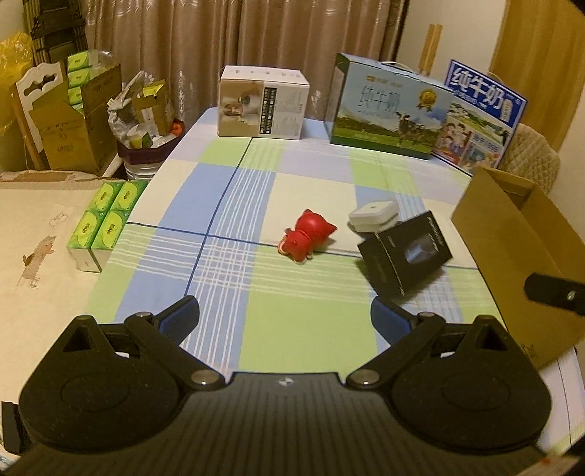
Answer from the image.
Is point x=237, y=339 nearer to the camera than point x=96, y=229, or the other way round?

point x=237, y=339

depth from camera for point x=96, y=222

56.4cm

Tell me the distance from the viewpoint to point x=140, y=107.

84.8cm

How much more distant from the viewpoint is point x=218, y=140 than point x=281, y=207?

11.9cm

At what distance from the camera does point x=460, y=320 appear?

30.5cm

Work out how far point x=140, y=107 is from point x=96, y=229.

55.7cm

